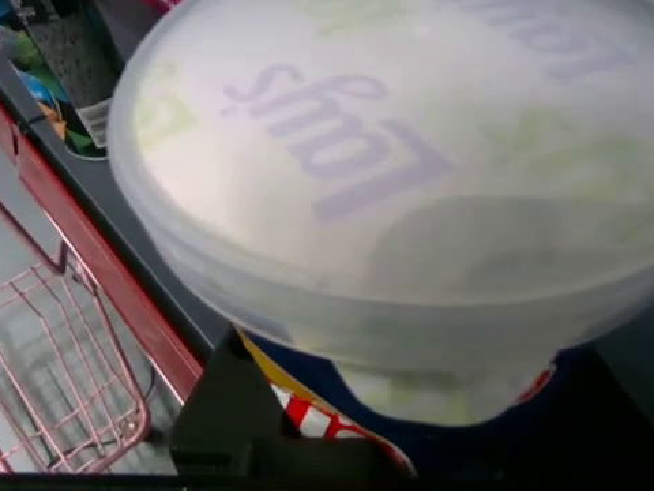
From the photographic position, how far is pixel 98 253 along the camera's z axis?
318 mm

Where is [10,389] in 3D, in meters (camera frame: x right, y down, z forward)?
(-0.795, 0.364, 1.194)

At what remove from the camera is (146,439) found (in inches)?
42.95

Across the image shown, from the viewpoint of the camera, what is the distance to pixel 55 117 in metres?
0.318

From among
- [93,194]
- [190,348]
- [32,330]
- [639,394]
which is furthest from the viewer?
[32,330]

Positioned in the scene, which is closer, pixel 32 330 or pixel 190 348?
pixel 190 348

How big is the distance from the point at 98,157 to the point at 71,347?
108.7cm

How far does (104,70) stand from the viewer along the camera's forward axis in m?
0.301

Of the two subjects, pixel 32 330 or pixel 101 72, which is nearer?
pixel 101 72

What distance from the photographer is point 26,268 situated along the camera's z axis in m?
1.375

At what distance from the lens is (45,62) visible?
28.0 centimetres

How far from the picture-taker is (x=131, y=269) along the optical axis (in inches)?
11.90

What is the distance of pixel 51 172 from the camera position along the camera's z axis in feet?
1.150

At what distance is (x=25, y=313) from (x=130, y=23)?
43.82 inches

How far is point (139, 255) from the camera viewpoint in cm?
30.1

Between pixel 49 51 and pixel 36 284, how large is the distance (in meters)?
1.281

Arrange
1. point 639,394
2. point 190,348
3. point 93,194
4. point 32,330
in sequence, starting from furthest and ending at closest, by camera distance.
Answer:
1. point 32,330
2. point 93,194
3. point 190,348
4. point 639,394

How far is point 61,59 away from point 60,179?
4.17 inches

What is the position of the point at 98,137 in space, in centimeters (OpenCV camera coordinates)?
(-15.9, -7.6, 32.8)

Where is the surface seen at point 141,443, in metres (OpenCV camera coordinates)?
(-0.432, 0.466, 1.088)

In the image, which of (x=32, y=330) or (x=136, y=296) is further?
(x=32, y=330)

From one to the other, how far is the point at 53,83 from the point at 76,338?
113.2 centimetres

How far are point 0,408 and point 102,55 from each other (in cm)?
121.5
